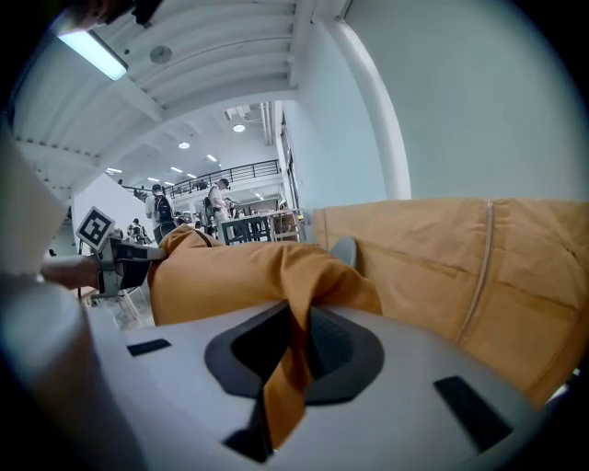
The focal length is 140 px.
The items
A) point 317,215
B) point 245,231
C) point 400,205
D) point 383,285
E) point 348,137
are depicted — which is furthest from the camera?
point 245,231

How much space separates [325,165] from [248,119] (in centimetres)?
579.2

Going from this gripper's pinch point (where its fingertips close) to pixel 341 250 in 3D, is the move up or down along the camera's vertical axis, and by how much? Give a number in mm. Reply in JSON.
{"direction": "down", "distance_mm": 81}

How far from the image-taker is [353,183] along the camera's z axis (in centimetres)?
86.5

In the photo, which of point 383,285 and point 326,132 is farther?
point 326,132

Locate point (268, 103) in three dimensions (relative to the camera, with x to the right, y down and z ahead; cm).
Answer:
(-99.1, -458.0, 386.9)

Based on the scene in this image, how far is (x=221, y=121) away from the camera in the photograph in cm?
437.0

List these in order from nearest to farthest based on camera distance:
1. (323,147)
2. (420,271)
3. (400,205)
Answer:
1. (420,271)
2. (400,205)
3. (323,147)

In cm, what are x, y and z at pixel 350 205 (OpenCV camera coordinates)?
(36.6, -17.5, 89.5)

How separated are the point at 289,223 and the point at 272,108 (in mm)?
4566

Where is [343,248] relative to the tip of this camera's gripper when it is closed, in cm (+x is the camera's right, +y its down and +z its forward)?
(33.5, 6.6, 81.6)

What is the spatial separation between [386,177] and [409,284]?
510 millimetres

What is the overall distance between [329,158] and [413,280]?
1.100 m

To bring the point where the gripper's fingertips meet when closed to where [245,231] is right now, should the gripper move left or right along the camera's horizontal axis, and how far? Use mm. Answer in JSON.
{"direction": "left", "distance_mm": 840}

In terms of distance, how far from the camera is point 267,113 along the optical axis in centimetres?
437.7

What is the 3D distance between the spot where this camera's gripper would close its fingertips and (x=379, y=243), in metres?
0.703

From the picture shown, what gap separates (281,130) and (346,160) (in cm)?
570.3

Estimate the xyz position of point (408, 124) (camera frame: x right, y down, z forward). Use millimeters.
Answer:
(579, -553, 490)

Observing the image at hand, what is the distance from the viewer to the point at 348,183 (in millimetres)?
937

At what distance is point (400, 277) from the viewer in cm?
52.9

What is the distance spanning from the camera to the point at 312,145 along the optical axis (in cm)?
148.9

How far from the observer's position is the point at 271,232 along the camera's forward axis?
189.7 centimetres

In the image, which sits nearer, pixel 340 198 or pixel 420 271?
pixel 420 271

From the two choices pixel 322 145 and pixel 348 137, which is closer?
pixel 348 137

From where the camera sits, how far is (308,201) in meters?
2.237

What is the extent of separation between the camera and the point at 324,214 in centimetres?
138.5

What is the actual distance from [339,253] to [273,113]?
585.5cm
